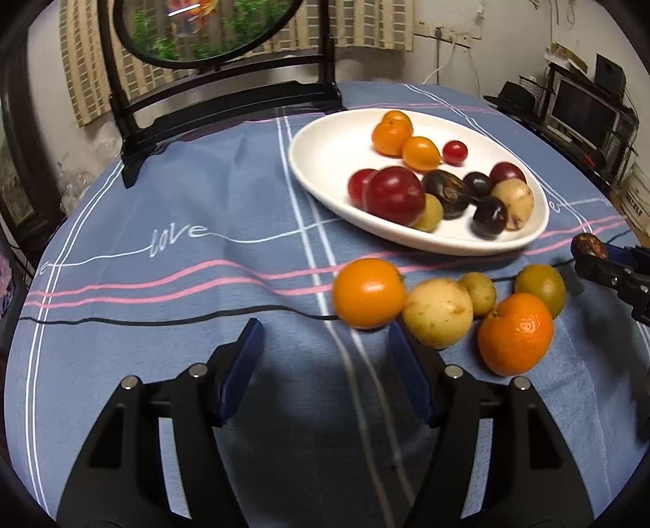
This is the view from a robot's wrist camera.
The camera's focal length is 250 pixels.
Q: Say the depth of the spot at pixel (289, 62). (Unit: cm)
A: 29.1 centimeters.
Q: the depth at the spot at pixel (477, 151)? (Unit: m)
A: 0.245 meters.
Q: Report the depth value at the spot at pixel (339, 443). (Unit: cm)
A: 9.3 centimeters.
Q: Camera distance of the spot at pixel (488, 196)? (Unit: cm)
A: 15.7 centimeters.
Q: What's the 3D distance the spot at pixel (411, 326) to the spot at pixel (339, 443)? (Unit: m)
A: 0.067 meters.
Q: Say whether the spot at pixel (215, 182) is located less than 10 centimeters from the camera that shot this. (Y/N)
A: N.
